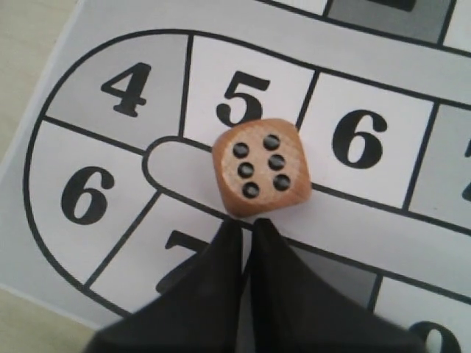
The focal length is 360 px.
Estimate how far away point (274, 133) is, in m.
0.115
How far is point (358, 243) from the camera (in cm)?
13.5
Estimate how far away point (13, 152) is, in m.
0.151
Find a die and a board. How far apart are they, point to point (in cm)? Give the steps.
Die: at (259, 158), depth ≈ 11.4 cm
Board: at (112, 204), depth ≈ 14.5 cm
Gap in the image plane ≈ 5.9 cm
Depth gap = 14.5 - 11.4 = 3.1 cm
Distance = √(gap in the image plane² + depth gap²) = √(5.9² + 3.1²) = 6.7 cm
